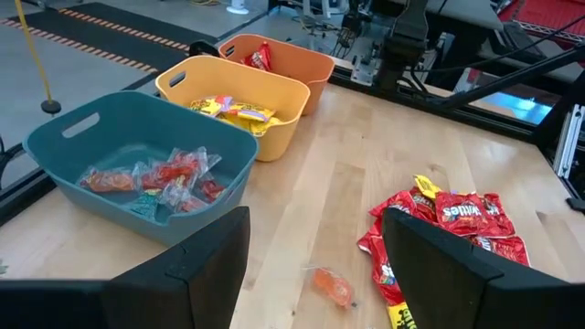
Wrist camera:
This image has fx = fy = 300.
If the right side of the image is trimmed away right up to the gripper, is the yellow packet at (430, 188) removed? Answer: yes
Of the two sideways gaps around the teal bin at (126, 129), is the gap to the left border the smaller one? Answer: yes
